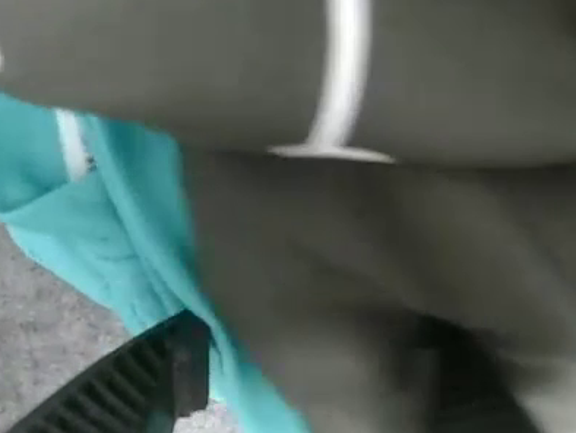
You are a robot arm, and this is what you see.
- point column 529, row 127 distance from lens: 4.1 inches
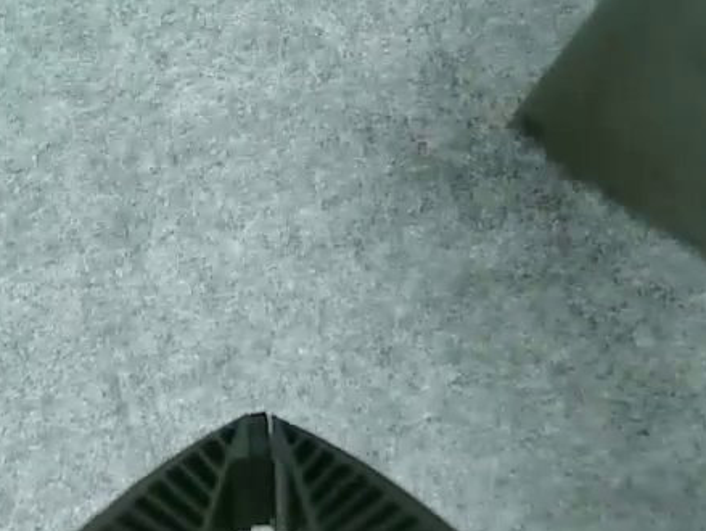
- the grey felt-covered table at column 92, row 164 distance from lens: 10.8 inches
